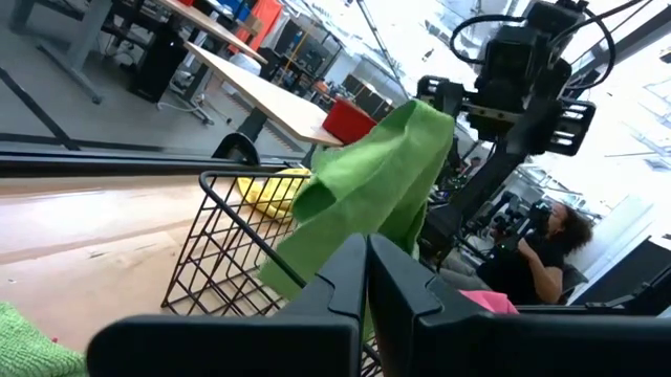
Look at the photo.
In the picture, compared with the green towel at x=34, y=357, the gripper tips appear higher.
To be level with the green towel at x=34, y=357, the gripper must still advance 1.9 cm.
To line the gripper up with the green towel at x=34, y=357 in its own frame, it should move 14.5 cm left and 6.6 cm down.
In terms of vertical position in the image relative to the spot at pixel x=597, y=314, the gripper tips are further up.
